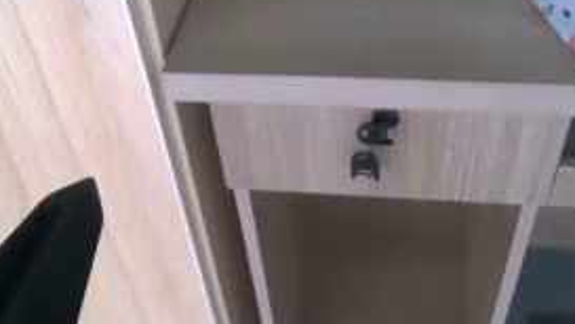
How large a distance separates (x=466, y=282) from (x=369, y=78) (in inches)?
21.01

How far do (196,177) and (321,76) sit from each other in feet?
0.54

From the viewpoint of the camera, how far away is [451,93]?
49.2 cm

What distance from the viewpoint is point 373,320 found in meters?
0.94

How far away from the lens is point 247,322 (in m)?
0.80

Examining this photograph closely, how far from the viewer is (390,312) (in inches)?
37.17

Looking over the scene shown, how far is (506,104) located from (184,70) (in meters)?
0.23

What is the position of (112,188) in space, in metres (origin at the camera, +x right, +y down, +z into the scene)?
(-0.151, 0.024, 0.603)

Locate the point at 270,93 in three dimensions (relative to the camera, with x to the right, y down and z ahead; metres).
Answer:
(-0.011, -0.048, 0.510)

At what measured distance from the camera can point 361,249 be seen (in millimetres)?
1013

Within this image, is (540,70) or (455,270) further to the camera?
(455,270)

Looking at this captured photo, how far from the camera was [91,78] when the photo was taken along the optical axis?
522 mm

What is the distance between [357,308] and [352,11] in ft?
1.69

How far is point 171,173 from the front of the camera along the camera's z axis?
0.58 metres

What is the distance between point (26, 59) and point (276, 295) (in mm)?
387

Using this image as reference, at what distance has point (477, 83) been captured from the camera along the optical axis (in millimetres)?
486

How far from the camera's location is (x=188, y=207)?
2.012 ft

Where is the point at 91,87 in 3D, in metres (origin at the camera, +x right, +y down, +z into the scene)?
(-0.146, -0.055, 0.528)

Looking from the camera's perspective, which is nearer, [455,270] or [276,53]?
[276,53]

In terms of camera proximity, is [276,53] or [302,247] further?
[302,247]

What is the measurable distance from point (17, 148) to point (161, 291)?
8.23 inches
